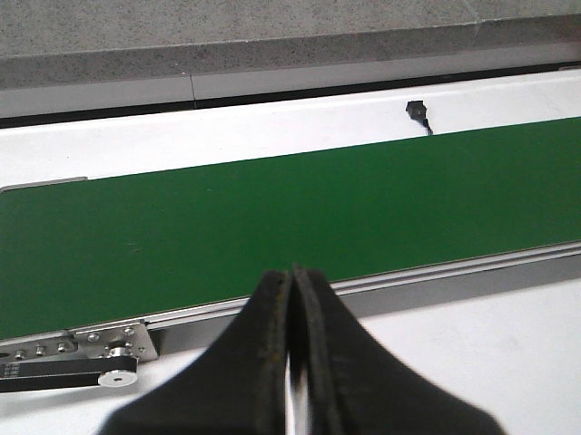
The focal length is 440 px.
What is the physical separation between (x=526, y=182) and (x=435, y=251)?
0.129m

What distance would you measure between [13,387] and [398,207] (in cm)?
32.9

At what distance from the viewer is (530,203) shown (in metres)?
0.405

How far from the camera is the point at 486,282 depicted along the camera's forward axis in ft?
1.402

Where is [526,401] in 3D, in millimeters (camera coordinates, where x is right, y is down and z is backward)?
(189, 164, -360)

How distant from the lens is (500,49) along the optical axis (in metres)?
0.615

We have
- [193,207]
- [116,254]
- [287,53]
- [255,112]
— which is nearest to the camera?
[116,254]

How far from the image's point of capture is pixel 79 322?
0.324 metres

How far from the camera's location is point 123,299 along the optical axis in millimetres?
337

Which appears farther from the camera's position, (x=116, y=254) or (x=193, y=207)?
(x=193, y=207)

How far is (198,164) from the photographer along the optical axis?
529 millimetres

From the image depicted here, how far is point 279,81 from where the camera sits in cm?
59.5

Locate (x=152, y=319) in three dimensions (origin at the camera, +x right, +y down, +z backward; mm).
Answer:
(-103, 91, -332)

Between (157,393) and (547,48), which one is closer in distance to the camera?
(157,393)

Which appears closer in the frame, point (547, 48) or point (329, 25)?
point (329, 25)

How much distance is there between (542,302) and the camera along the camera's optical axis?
1.373 ft

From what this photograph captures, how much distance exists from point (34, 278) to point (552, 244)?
0.419 metres

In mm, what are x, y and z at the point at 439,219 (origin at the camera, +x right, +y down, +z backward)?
(130, 20, -391)

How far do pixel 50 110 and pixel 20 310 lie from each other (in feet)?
1.060

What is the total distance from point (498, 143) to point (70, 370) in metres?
0.431

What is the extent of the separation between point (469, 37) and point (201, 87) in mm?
354

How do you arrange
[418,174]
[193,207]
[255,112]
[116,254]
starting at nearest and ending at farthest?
1. [116,254]
2. [193,207]
3. [418,174]
4. [255,112]

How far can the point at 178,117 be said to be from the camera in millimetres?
584
